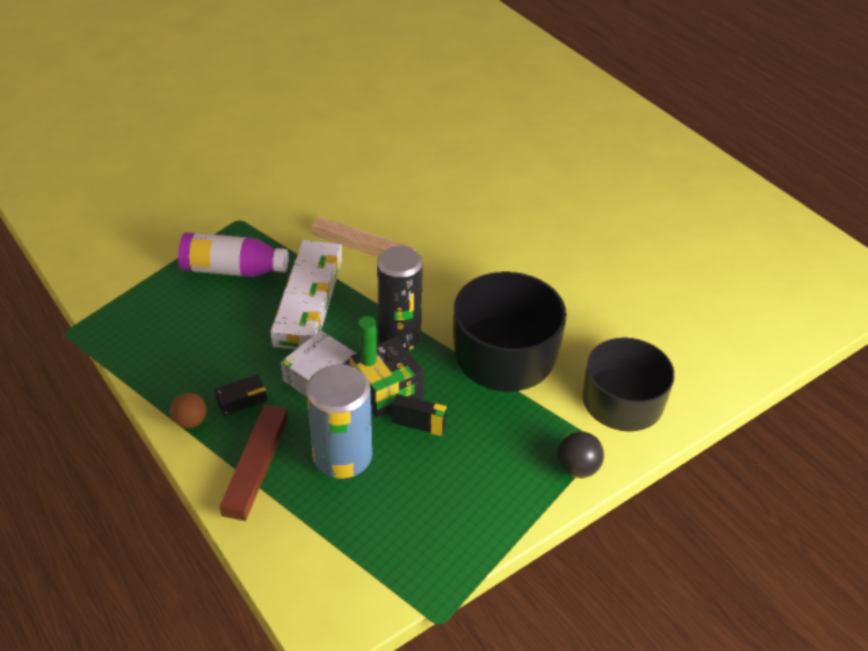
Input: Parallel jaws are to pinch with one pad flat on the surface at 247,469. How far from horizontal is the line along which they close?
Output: about 90°
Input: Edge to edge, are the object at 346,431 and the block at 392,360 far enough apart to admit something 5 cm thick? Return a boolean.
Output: false
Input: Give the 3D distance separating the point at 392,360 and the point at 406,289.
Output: about 8 cm
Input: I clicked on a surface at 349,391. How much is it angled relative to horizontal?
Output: about 0°
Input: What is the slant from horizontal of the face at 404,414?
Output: about 89°
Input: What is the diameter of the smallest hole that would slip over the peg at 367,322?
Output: about 2 cm
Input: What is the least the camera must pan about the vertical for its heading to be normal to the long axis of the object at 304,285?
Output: about 82°
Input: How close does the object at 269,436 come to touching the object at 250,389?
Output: about 2 cm
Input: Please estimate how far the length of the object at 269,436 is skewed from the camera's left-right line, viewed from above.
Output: about 78°
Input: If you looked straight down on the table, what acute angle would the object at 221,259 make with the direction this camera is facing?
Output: about 85°
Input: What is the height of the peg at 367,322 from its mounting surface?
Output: about 6 cm
